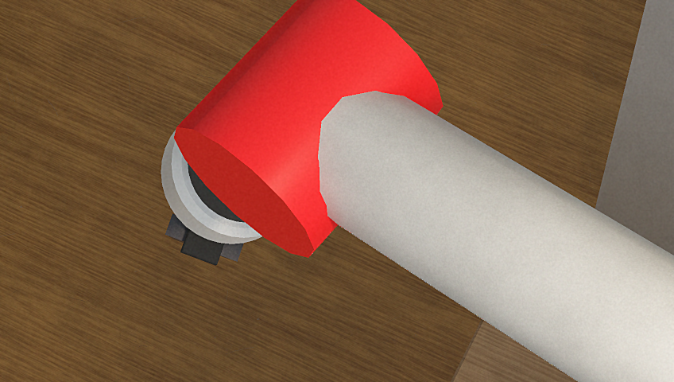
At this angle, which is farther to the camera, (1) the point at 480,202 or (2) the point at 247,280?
(2) the point at 247,280

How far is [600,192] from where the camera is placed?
192.1cm

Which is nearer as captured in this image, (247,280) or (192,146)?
(192,146)

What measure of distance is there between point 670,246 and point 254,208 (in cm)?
115.1

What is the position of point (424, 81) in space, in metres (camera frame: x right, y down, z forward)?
(0.039, -0.048, 0.854)

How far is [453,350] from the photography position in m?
2.135

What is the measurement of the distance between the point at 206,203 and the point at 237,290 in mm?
1189

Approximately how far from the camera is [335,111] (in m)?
0.833

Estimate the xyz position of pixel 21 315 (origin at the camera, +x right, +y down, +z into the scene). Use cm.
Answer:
(-35.4, 14.0, 216.6)

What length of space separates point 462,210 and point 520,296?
4.4 cm

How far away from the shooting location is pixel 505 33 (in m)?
2.280

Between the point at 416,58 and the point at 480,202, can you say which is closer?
the point at 480,202

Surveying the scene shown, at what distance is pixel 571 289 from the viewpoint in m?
0.760

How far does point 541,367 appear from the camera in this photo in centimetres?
129.1

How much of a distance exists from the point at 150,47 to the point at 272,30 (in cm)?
143.8

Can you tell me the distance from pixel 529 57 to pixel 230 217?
132.4 cm

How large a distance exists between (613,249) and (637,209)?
3.822 ft

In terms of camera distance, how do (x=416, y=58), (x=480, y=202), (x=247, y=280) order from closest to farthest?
(x=480, y=202)
(x=416, y=58)
(x=247, y=280)

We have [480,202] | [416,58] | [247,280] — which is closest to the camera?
[480,202]

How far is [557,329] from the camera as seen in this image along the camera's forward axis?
2.506 ft

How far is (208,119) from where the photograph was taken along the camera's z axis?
837mm

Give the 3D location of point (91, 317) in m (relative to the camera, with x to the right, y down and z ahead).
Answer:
(-0.276, 0.142, 2.163)

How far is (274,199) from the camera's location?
83.2cm
